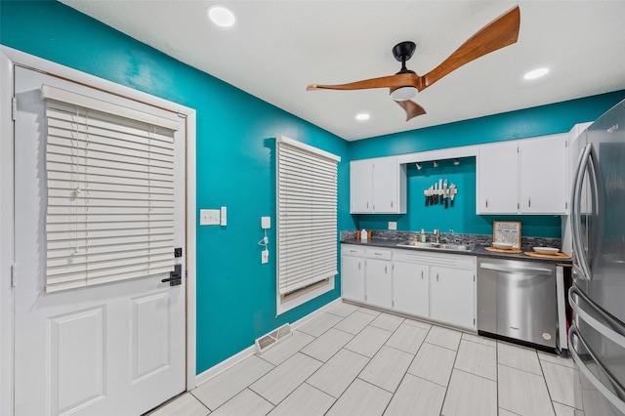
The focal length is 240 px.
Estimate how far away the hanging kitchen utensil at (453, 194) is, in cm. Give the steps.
Edge pixels: (452, 183), (452, 207)
Actual size ≈ 34.0 cm
Size in the image = 207 − 183 = 24 px
Depth = focal length × actual size ÷ size in the image = 240 × 34.0 ÷ 24 = 340.0 cm
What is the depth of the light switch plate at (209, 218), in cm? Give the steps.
Edge pixels: (199, 217), (219, 217)
Actual size ≈ 17.5 cm
Size in the image = 219 − 199 = 20 px
Depth = focal length × actual size ÷ size in the image = 240 × 17.5 ÷ 20 = 210.0 cm
